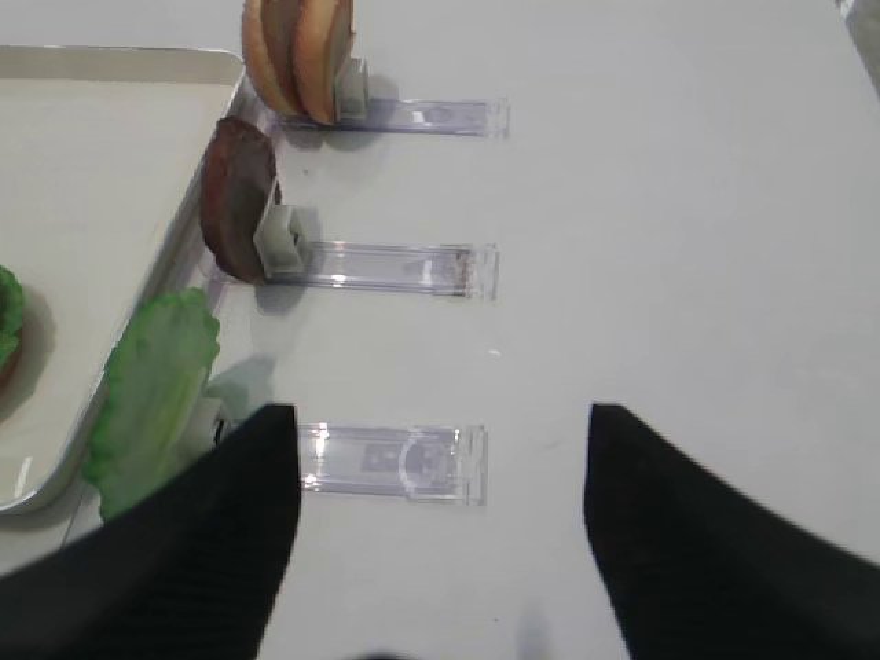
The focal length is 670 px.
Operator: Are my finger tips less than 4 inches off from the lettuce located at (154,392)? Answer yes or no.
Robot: no
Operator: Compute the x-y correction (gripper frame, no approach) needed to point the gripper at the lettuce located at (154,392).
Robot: It's 4.7 inches left and 2.7 inches down.
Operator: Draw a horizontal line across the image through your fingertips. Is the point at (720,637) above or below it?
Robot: In the image, the point at (720,637) is below the fingertips.
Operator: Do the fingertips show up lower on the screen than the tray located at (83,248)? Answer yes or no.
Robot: Yes.
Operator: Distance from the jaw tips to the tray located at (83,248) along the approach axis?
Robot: Estimated 12.4 inches.
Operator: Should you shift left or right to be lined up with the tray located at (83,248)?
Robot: From what I can see, left.
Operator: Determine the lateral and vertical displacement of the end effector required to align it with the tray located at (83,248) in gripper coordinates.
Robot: It's 9.0 inches left and 2.2 inches down in the gripper's frame.
